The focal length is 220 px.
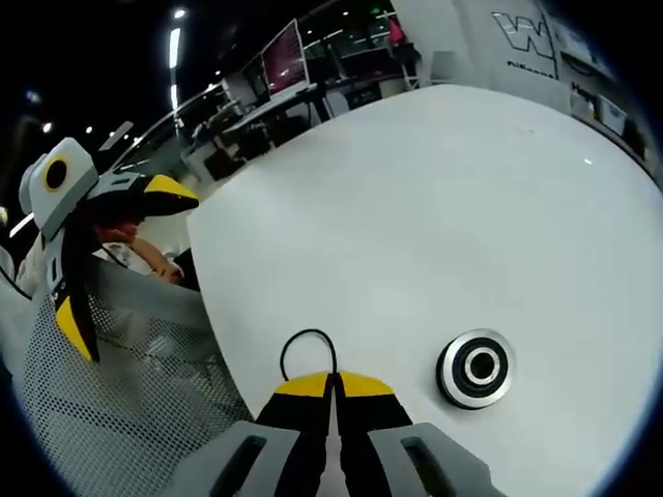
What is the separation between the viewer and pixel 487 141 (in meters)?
0.240

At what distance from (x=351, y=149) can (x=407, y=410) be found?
35.0 centimetres

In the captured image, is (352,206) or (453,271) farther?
(352,206)

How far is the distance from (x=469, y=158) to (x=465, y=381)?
0.861 feet

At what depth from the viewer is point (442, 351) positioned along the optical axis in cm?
10.8

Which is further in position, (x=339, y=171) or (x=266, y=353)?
(x=339, y=171)

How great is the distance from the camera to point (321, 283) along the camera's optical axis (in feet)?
0.560

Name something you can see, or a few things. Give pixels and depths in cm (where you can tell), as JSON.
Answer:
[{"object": "thin black rubber ring", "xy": [309, 353]}, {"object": "round metal wheel", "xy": [474, 368], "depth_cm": 8.3}]

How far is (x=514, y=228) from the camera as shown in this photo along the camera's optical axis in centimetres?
14.1

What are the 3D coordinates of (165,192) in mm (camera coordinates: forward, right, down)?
(116, -121, -52)

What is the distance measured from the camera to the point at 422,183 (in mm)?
212

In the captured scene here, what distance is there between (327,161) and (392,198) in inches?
6.26

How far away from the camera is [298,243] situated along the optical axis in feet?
0.686

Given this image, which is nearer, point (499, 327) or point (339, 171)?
point (499, 327)

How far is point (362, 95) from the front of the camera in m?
1.664

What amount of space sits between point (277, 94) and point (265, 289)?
0.777m

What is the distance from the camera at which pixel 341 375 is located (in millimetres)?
99

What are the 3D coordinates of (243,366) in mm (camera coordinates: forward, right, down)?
(143, -68, 77)
